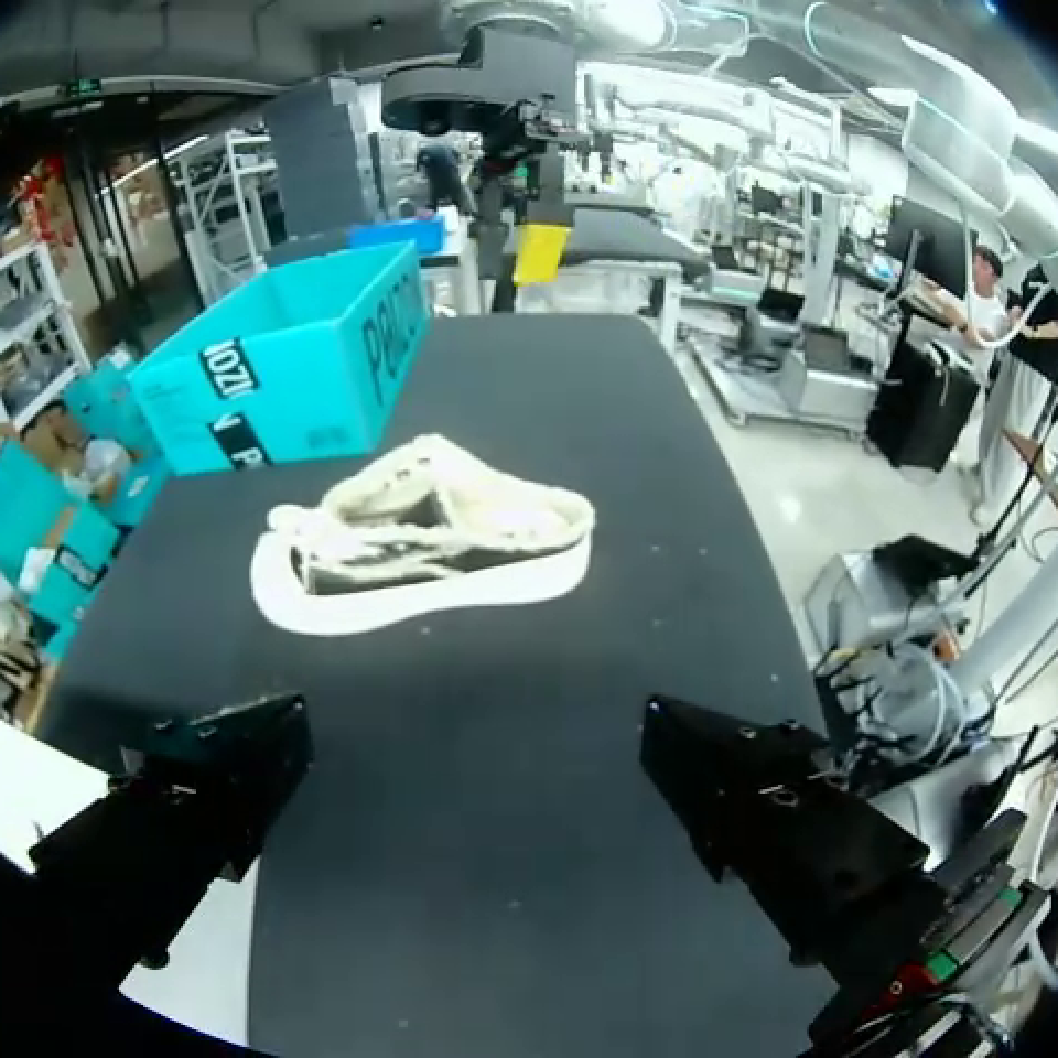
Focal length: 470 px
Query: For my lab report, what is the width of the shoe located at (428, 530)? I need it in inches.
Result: around 4.8 in
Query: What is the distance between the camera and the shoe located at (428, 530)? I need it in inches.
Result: around 10.9 in
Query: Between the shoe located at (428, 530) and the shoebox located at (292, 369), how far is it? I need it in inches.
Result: around 10.2 in
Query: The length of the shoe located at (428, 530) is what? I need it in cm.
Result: around 25.7 cm
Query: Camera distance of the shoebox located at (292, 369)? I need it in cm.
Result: around 40.9 cm
